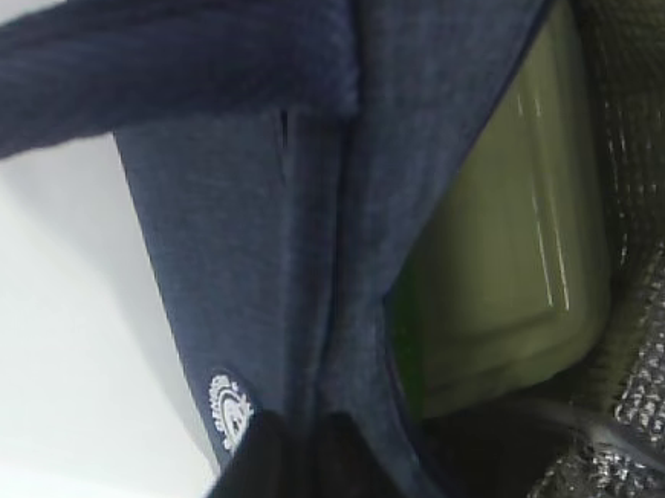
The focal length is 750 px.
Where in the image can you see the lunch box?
[517, 249]

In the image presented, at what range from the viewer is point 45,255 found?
0.262 meters

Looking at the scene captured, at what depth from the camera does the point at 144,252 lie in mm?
277

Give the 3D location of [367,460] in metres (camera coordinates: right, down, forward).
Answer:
(0.005, 0.028, 0.099)

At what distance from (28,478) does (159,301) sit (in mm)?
81

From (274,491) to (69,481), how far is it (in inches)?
8.58

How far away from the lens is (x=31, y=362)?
266mm

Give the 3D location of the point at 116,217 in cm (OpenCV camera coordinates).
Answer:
(-7.9, -1.1, 27.1)

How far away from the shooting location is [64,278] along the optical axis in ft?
0.874

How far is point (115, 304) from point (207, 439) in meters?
0.069

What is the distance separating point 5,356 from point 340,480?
20.5cm

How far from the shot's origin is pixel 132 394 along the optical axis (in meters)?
0.284

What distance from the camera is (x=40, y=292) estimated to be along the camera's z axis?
264 millimetres

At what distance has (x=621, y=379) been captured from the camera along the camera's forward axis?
25.7 cm

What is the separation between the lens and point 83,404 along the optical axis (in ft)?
0.906
